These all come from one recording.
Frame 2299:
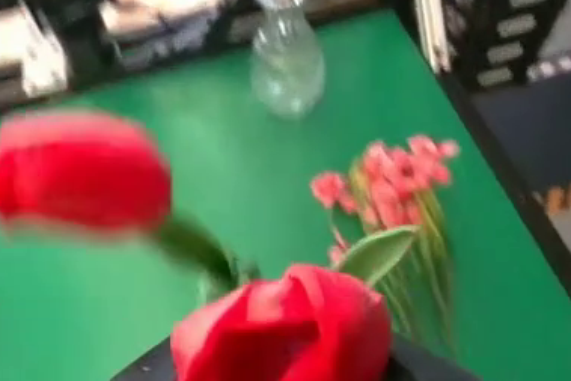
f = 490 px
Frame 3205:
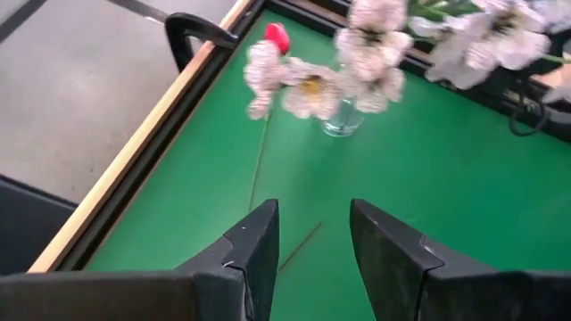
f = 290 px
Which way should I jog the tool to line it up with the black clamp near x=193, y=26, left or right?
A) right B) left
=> B)
